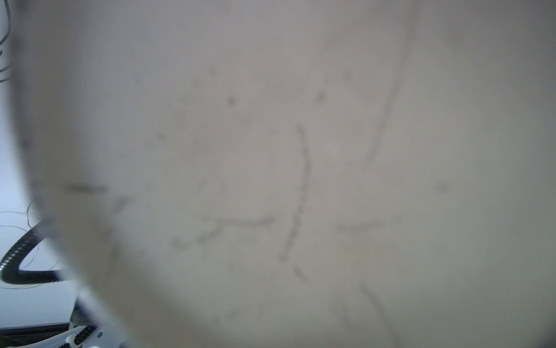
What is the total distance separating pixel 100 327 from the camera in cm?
22.5

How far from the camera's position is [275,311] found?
0.208 ft

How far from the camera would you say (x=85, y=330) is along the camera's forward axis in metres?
0.225

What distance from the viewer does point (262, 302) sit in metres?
0.066
